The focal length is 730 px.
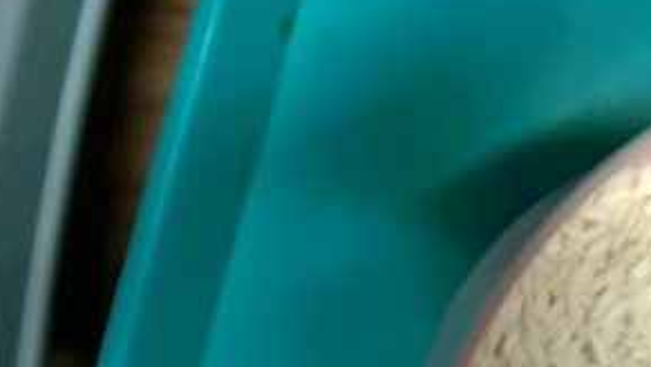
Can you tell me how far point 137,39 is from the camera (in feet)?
0.525

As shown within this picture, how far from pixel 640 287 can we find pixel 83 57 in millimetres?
104

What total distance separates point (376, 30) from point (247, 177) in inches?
1.62

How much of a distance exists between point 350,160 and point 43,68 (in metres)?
0.061

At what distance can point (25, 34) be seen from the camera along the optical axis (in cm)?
11.5

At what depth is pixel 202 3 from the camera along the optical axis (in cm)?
14.4

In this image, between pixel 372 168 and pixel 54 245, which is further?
pixel 372 168

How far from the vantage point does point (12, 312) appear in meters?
0.127

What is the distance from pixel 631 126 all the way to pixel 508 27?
3.2 cm

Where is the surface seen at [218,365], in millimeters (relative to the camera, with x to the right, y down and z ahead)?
(-22, 39, 159)

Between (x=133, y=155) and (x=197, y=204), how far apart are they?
0.021 meters

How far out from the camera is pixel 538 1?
14.6cm

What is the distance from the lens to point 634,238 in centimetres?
12.5

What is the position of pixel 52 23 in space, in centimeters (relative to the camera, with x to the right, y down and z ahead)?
(-4.2, -2.5, 11.9)

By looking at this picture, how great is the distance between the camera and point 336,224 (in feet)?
0.505

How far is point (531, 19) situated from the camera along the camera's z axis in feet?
0.480

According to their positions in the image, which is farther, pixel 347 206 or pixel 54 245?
pixel 347 206

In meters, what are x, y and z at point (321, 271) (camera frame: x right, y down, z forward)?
(0.000, 0.019, 0.155)

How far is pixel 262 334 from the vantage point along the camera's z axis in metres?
0.157

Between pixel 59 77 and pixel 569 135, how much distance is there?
0.096m
